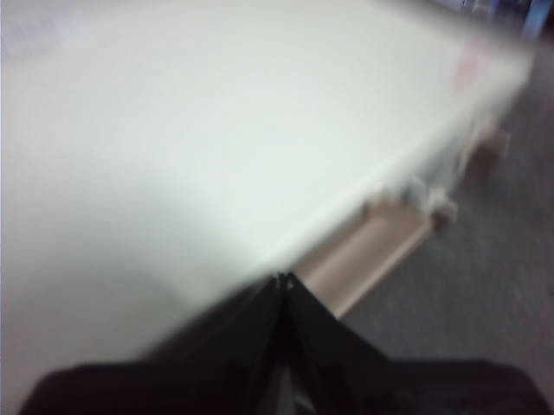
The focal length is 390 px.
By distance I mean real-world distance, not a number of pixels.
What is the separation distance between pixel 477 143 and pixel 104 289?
0.220m

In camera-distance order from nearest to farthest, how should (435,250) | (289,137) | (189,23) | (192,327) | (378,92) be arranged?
(192,327) → (289,137) → (378,92) → (189,23) → (435,250)

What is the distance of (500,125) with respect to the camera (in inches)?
20.66

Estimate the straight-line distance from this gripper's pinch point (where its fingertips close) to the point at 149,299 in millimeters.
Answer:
44

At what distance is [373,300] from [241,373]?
30.4cm

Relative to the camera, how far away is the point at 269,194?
0.157m

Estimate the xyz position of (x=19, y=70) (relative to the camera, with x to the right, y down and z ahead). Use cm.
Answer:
(-13.4, -7.0, 20.0)

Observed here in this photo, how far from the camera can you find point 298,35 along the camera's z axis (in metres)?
0.234

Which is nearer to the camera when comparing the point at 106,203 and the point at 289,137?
the point at 106,203

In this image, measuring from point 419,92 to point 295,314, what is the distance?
15.2 cm

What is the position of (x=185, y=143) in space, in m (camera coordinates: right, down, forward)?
(-0.043, -0.029, 0.172)

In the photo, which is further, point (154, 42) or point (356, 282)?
point (154, 42)

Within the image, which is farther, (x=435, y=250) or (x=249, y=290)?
(x=435, y=250)

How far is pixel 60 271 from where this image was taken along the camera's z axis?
13.1cm

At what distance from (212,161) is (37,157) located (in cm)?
7.2

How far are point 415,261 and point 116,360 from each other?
320 mm

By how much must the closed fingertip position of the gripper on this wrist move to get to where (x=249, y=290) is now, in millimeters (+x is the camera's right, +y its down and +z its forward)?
(-13, -1, 12)

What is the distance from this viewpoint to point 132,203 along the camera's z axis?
15.0cm

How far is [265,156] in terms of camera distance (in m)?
0.170

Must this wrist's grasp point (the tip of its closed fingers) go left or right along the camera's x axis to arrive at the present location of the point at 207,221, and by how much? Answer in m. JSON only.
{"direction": "left", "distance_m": 0.029}

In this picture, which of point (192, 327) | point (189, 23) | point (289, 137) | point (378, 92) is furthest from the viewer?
point (189, 23)

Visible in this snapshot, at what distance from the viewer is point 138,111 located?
0.184 meters

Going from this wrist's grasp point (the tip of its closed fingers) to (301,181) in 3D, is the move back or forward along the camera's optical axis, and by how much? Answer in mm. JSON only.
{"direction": "forward", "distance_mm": 39}

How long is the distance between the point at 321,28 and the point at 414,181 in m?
0.109

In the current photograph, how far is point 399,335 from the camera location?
33.6cm

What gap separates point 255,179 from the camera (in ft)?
0.530

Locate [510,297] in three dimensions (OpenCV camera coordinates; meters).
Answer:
(0.209, 0.083, 0.365)
